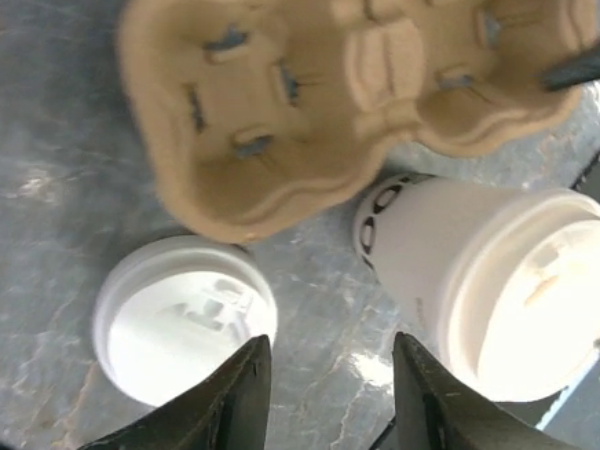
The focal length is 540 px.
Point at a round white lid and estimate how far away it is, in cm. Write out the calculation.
Pixel: (186, 299)
Opposite edges: (98, 358), (255, 266)
Size in the image = √((255 − 98)² + (358 − 266)²) = 182 px
Physical size ≈ 8.5 cm
Distance from the camera = focal length × physical size / size in the image = 540 × 8.5 / 182 = 25.2 cm
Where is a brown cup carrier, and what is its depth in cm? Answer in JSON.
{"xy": [278, 69], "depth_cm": 24.6}
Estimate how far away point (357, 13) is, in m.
0.222
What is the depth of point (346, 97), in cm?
23.2
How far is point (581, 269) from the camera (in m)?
0.205
